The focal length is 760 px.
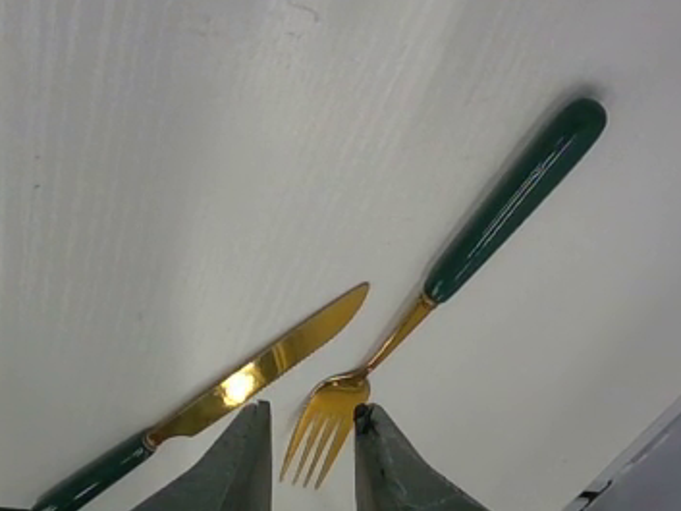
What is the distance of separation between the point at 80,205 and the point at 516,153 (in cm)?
13.3

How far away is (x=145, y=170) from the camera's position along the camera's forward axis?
222mm

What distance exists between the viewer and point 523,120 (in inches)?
8.92

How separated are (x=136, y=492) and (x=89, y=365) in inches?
3.50

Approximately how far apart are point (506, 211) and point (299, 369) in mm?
103

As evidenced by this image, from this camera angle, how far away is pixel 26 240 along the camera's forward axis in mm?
234

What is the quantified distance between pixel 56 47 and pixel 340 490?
23.8cm

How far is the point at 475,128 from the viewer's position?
226mm

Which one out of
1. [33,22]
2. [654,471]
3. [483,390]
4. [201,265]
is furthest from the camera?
[654,471]

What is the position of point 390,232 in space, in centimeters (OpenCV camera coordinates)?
(1.6, -0.7, 24.9)

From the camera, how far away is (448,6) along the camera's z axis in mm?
201

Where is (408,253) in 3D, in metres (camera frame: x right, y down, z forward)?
(0.023, 0.000, 0.256)

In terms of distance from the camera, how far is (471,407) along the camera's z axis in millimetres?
319

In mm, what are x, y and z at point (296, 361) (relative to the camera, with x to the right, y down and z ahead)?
(-17, 40, 283)

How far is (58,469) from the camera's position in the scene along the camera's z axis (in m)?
0.316

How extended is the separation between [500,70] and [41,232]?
0.145 m

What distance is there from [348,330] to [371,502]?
178mm

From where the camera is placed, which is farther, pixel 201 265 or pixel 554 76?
pixel 201 265

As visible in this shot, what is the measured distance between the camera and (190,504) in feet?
0.297

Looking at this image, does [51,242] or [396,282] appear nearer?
[51,242]

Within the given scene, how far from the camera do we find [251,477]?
0.104m

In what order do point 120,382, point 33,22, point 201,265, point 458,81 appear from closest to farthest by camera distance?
1. point 33,22
2. point 458,81
3. point 201,265
4. point 120,382

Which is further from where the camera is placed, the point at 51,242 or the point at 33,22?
the point at 51,242
